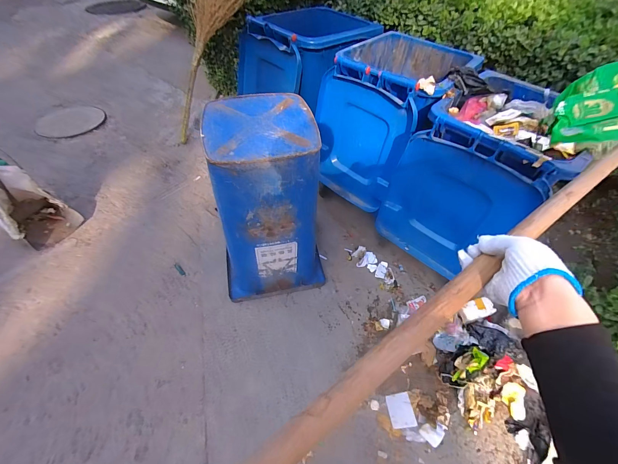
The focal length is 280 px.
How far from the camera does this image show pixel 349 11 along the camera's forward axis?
1.962 metres

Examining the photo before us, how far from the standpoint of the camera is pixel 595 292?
1.171 metres

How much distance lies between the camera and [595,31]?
4.781 ft

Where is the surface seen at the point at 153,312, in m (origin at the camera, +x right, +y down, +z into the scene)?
(-0.894, 0.462, 1.604)

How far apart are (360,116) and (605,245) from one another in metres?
1.908

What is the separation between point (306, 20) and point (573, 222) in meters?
2.298

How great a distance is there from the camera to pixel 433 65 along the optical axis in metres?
1.584

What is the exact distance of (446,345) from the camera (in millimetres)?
1512

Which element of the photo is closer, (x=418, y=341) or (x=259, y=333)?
(x=418, y=341)

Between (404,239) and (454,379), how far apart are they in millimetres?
727

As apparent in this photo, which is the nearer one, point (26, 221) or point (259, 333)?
point (259, 333)

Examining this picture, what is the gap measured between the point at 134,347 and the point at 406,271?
1.621m

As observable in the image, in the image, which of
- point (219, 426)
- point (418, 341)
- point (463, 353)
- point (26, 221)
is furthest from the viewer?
point (26, 221)

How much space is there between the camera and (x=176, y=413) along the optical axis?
4.254 feet

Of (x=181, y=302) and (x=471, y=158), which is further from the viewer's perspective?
(x=181, y=302)

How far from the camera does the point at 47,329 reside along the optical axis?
1523 millimetres

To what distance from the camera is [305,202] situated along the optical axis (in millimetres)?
1198

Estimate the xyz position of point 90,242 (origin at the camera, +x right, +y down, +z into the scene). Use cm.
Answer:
(-153.3, 7.4, 196.1)

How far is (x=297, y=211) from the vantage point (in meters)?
1.206

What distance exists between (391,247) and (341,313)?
1.911 ft

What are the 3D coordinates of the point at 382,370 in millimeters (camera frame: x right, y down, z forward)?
(81, 153, 307)

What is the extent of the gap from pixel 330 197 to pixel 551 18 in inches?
61.49

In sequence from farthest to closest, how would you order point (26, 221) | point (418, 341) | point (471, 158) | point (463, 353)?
point (26, 221), point (463, 353), point (471, 158), point (418, 341)
